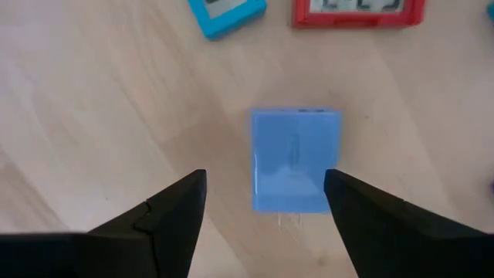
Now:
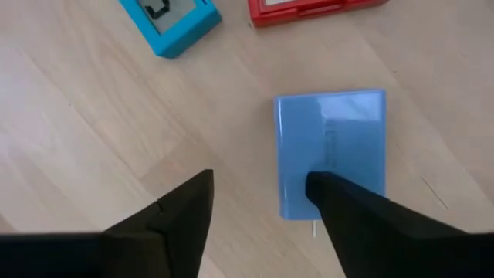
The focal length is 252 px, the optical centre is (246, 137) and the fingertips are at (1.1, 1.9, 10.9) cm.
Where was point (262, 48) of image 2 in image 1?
[294, 46]
